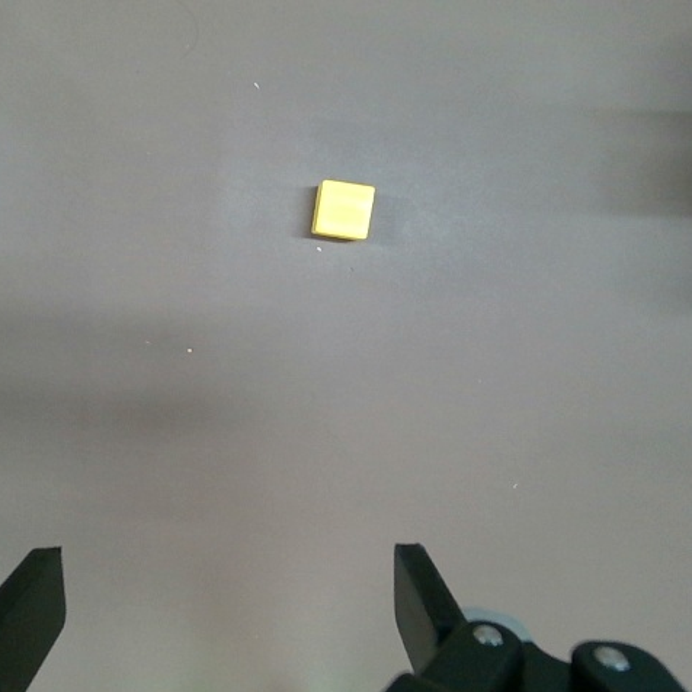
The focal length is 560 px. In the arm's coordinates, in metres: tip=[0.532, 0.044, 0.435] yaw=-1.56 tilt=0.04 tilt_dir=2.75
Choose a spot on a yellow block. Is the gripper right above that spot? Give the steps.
Yellow block: pixel (342, 204)
Spot straight below the gripper: (259, 343)
Gap right in the picture ≈ 0.082 m
Gap up in the picture ≈ 0.139 m
Picture right, in the arm's axes = (cos(yaw), sin(yaw)) = (cos(-1.56), sin(-1.56)) = (0.011, -1.000)
Picture up, in the arm's axes = (-sin(yaw), cos(yaw)) = (1.000, 0.011)
Move = gap right × picture right + gap up × picture up = 0.082 × (0.011, -1.000) + 0.139 × (1.000, 0.011) = (0.140, -0.080) m
Target = tip + move = (0.532, 0.044) + (0.140, -0.080) = (0.672, -0.036) m
Length of the move = √(0.140² + (-0.080)²) = 0.161 m
Lined up (within 0.02 m)? 0.161 ≥ 0.02, so no
